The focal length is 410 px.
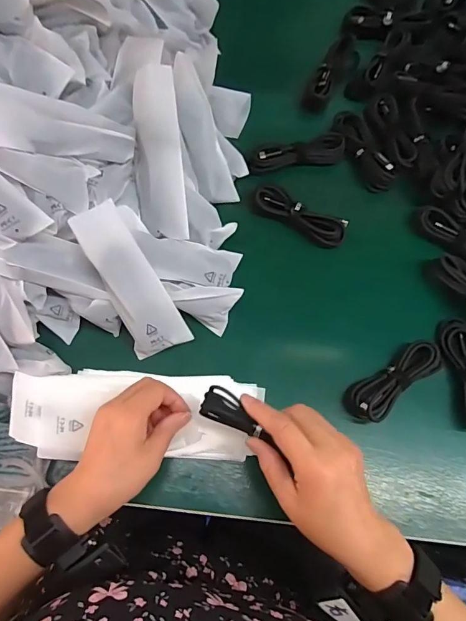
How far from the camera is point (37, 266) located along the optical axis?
372 millimetres

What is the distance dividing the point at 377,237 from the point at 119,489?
403 millimetres

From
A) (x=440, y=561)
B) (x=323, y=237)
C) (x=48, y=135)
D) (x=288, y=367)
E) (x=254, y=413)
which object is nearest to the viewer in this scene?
(x=254, y=413)

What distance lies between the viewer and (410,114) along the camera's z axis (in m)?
0.55

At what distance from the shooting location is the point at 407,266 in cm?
49.9

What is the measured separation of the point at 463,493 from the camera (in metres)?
0.40

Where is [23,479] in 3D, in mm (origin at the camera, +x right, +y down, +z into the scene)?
(-205, 166, 358)

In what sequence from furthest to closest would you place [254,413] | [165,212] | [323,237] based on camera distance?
[323,237] → [165,212] → [254,413]

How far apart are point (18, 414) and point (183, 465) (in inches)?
6.39

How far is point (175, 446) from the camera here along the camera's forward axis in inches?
14.23

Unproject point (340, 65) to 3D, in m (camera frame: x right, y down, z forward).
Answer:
(0.135, -0.318, 0.604)

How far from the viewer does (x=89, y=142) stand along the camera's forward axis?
0.39 metres

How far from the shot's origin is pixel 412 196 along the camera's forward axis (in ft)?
1.76

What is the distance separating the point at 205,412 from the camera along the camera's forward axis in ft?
1.12

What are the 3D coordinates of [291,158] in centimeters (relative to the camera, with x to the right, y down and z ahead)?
(6.5, -17.6, 52.4)

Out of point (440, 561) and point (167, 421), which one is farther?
point (440, 561)

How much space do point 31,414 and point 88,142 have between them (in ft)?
0.86

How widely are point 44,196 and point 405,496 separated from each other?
44.3 centimetres

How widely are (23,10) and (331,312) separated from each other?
0.45 m

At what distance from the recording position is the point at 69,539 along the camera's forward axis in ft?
0.95

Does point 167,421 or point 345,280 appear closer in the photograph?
point 167,421

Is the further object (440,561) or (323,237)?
(440,561)

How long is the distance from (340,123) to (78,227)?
0.36m
